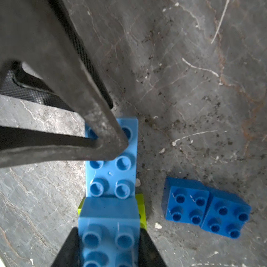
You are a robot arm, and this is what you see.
What distance lies between the light blue brick @ (x=108, y=245) and the tips of the gripper?
Answer: ~0.012 meters
